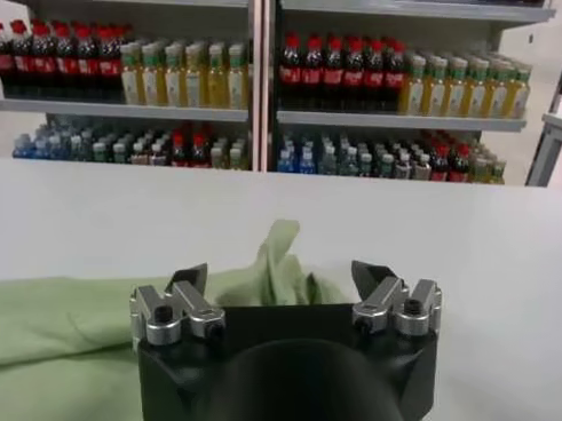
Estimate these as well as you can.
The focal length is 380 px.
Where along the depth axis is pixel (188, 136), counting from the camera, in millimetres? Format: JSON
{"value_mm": 1465}

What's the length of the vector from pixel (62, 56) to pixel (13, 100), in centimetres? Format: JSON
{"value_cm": 24}

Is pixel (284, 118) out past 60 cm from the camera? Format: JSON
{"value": true}

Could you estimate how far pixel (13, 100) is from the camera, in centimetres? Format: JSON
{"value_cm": 133}

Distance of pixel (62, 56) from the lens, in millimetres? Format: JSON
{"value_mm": 1297}

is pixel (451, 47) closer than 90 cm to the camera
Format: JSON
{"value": false}

